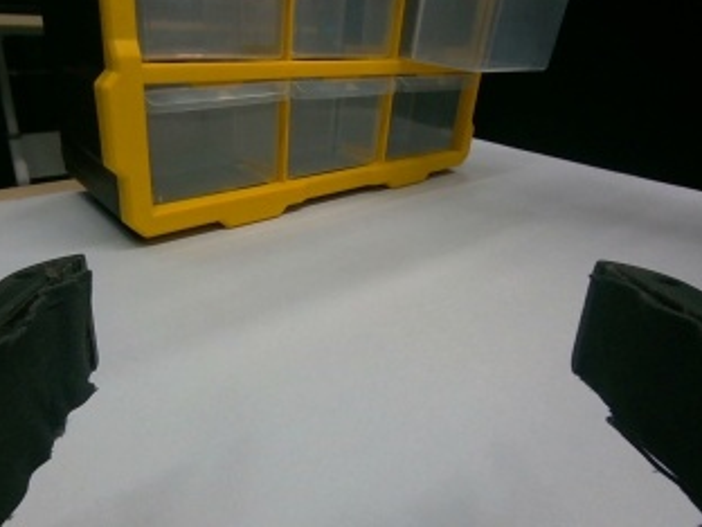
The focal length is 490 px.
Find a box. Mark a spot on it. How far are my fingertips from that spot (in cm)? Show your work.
Where the fingertips would meet: pixel (329, 289), depth ≈ 11.4 cm
Box: pixel (336, 104), depth ≈ 41.6 cm
Ahead = object depth − fingertip depth = 41.6 − 11.4 = 30.2 cm
Right of the fingertips ≈ 3.1 cm
Down from the fingertips ≈ -13.7 cm
Total distance = √(ahead² + right² + down²) = √(30.2² + 3.1² + (-13.7)²) = 33.3 cm
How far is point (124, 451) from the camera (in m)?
0.187
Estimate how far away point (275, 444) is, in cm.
19.3
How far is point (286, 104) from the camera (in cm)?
38.0
